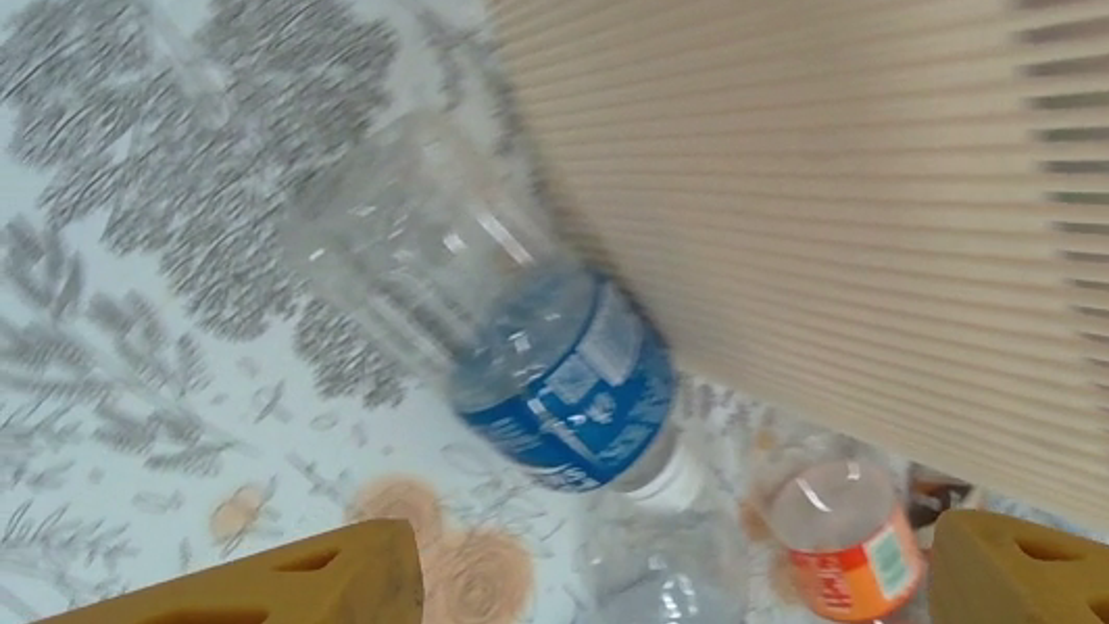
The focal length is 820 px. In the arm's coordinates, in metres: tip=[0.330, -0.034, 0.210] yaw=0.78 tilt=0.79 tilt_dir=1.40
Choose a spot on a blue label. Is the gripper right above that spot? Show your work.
Blue label: at (555, 376)
Where the gripper would land: (263, 364)
Error right in the picture ≈ 0.064 m
Error up in the picture ≈ -0.003 m
Picture right, in the arm's axes = (cos(yaw), sin(yaw)) = (cos(0.78), sin(0.78)) = (0.711, 0.703)
Picture up, in the arm's axes = (-sin(yaw), cos(yaw)) = (-0.703, 0.711)
Move = error right · picture right + error up · picture up = 0.064 · (0.711, 0.703) + (-0.003) · (-0.703, 0.711) = (0.048, 0.043) m
Target = tip + move = (0.330, -0.034) + (0.048, 0.043) = (0.378, 0.009) m
Distance to move = √(0.048² + 0.043²) = 0.064 m
Lined up (within 0.02 m)? 0.064 ≥ 0.02, so no
